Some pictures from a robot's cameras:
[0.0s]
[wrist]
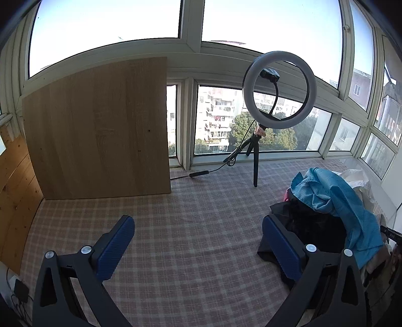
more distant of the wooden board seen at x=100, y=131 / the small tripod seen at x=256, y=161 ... The small tripod.
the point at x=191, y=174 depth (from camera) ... 0.509 meters.
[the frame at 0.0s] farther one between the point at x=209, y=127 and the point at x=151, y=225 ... The point at x=209, y=127.
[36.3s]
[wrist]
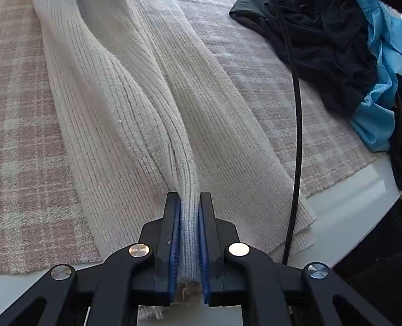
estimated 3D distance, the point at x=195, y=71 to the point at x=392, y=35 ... 0.373 meters.
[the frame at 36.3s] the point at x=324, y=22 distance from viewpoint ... 0.326 meters.
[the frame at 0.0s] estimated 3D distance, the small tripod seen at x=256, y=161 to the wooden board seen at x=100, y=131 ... 0.464 meters.
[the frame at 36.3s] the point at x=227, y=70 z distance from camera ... 0.264 meters.
